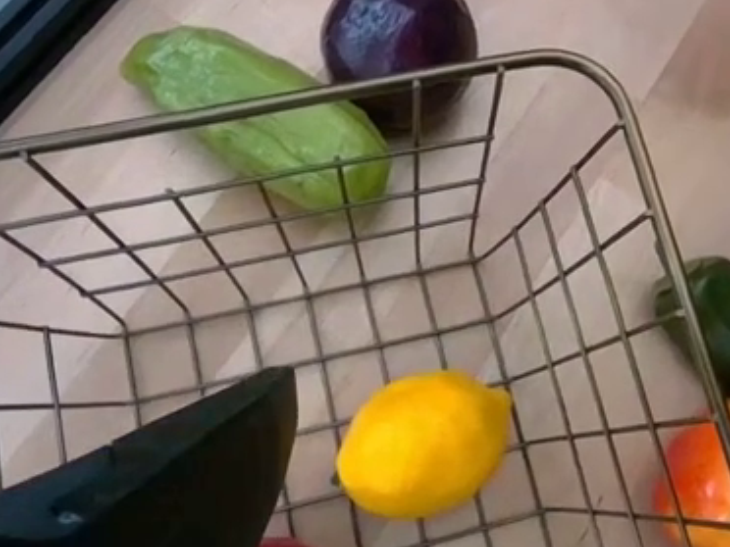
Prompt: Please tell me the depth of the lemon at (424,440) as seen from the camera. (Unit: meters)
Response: 0.231 meters

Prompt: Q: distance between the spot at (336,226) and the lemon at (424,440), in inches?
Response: 4.8 inches

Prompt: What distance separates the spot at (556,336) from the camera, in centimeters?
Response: 29.0 centimeters

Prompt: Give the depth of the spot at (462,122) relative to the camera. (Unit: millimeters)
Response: 323 millimeters

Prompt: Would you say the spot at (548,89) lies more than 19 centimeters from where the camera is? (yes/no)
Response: yes

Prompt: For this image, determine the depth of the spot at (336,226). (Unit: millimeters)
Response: 313 millimeters

